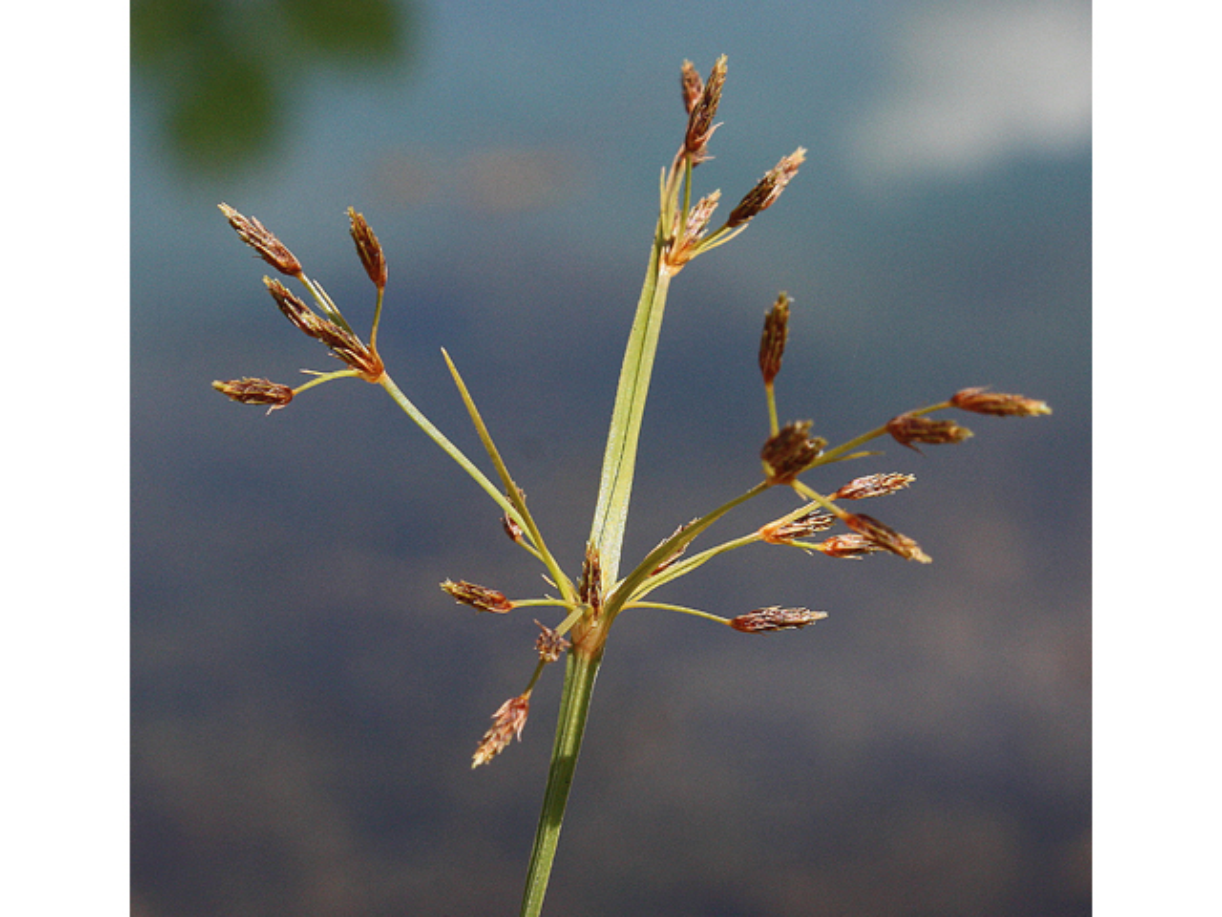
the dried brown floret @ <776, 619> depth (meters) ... 0.088
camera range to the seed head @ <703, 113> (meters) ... 0.087
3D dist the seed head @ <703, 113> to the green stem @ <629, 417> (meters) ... 0.023
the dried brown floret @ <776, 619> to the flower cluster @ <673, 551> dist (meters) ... 0.009
